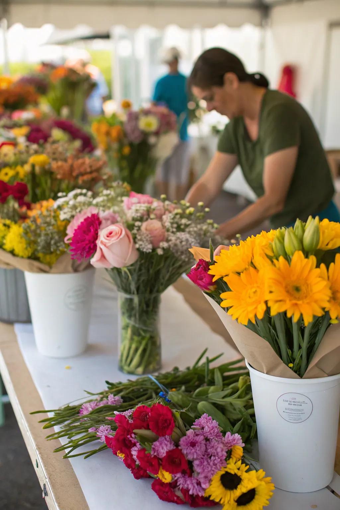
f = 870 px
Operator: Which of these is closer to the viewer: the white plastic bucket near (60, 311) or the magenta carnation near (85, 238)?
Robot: magenta carnation
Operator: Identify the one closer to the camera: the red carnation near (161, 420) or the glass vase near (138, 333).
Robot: red carnation
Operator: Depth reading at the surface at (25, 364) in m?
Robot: 2.38
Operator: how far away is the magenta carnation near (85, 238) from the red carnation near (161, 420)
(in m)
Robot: 0.51
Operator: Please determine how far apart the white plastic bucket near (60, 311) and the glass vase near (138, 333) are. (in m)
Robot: 0.24
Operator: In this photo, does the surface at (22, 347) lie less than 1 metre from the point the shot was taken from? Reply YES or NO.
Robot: NO
